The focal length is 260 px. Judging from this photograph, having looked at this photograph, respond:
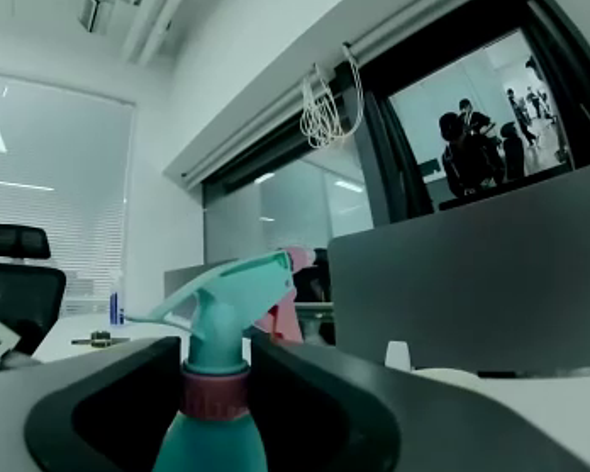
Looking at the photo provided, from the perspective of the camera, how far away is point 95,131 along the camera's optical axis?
132.9 centimetres

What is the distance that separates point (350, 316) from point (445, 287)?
180 millimetres

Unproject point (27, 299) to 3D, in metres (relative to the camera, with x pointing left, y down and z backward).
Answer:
(1.216, 0.344, -0.778)

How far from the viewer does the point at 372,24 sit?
0.782 meters

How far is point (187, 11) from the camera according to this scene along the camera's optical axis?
1.535 metres

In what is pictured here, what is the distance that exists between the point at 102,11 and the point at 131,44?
408mm

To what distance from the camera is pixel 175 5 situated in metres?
1.215

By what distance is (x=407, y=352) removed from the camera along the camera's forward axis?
1.353ft

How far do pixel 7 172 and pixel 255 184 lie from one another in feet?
5.764

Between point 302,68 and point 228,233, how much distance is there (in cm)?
129.3

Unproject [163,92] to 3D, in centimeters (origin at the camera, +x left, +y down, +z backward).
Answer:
(102.3, -119.4, -172.4)

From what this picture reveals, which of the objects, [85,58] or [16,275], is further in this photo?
[85,58]

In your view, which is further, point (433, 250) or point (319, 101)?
point (319, 101)

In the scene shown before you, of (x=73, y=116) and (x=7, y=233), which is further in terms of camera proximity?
(x=73, y=116)

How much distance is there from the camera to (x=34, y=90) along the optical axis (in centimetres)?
99.1

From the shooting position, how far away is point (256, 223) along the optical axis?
1985mm

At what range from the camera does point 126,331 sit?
2.507 ft

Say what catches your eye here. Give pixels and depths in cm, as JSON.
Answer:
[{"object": "pink collar", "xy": [216, 396], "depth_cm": 8.7}]
